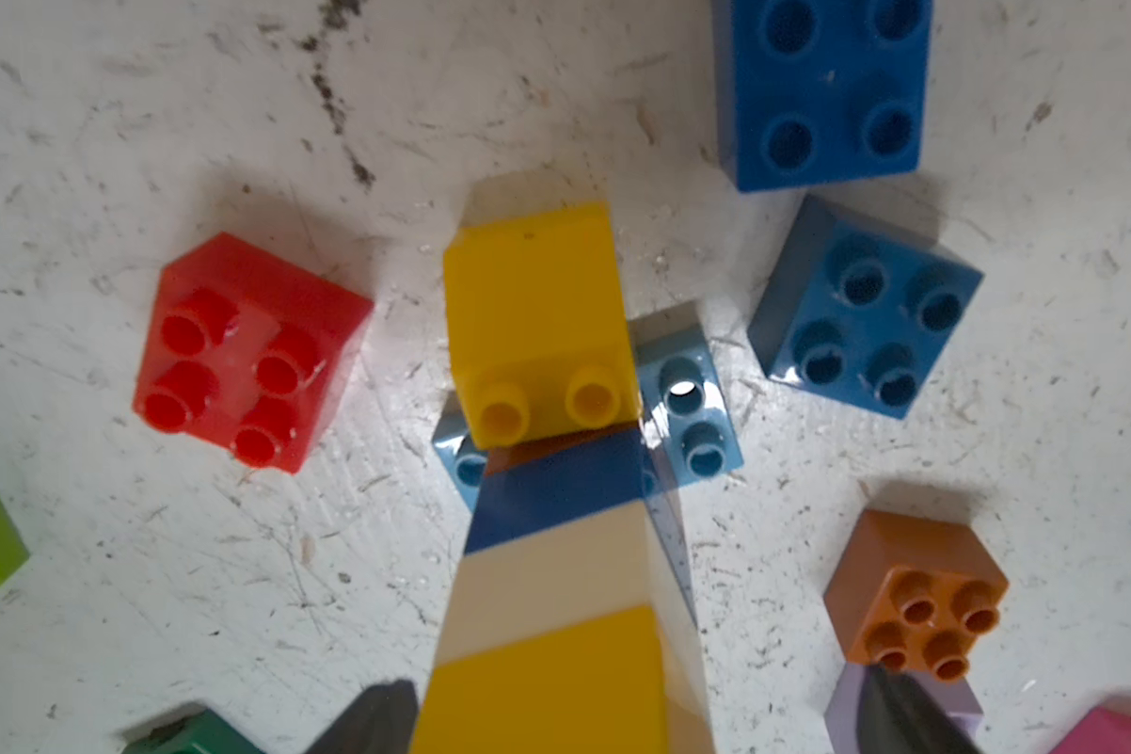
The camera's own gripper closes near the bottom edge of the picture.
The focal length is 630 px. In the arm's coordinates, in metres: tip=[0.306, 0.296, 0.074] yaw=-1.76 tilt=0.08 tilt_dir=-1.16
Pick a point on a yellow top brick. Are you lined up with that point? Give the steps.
Yellow top brick: pixel (550, 748)
Where the gripper would land: (615, 463)
Offset right in the picture ≈ -0.011 m
Offset up in the picture ≈ 0.019 m, ignoring height (the point only appears below the landing spot because of the viewpoint)
Picture right, in the arm's axes = (cos(yaw), sin(yaw)) = (cos(-1.76), sin(-1.76)) = (-0.188, -0.982)
Picture up, in the arm's axes = (-sin(yaw), cos(yaw)) = (0.982, -0.188)
Move = offset right × picture right + offset up × picture up = -0.011 × (-0.188, -0.982) + 0.019 × (0.982, -0.188) = (0.021, 0.007) m
New position = tip + move = (0.306, 0.296) + (0.021, 0.007) = (0.327, 0.303) m
Distance to move = √(0.021² + 0.007²) = 0.022 m
Lined up (within 0.02 m)? 0.022 ≥ 0.02, so no
